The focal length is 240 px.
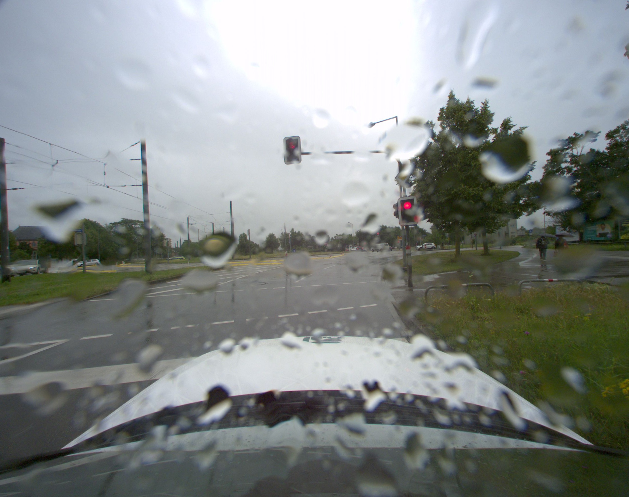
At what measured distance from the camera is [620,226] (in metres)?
29.9

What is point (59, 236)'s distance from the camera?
170 feet

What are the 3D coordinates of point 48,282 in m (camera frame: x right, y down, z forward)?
(-16.52, 2.11, 14.40)

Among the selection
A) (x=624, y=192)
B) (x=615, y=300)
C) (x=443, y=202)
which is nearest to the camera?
(x=615, y=300)

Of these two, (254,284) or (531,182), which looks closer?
(254,284)

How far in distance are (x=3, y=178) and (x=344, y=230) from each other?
39.4 meters

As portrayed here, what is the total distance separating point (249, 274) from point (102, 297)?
6.66 m

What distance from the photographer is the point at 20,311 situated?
6304mm

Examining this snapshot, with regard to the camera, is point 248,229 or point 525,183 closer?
point 525,183

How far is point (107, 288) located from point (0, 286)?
10.8m

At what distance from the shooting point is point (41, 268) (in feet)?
63.2

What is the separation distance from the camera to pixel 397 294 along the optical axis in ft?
23.9

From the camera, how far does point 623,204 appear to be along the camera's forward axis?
29.7 meters

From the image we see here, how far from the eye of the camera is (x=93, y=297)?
7.80 m

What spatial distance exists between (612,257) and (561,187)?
96.7ft

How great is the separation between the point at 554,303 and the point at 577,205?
43530 millimetres

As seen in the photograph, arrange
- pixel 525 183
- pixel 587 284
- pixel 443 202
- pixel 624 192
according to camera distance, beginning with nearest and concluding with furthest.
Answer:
pixel 587 284, pixel 443 202, pixel 525 183, pixel 624 192

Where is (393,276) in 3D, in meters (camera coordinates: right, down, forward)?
(3.46, 1.36, 10.92)

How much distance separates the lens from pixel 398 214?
27.5 ft

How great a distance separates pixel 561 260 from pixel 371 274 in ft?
39.2

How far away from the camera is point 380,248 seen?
191 ft

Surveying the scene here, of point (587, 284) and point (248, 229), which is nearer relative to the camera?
point (587, 284)

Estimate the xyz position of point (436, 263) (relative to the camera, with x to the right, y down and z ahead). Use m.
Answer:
(8.46, 1.16, 16.90)
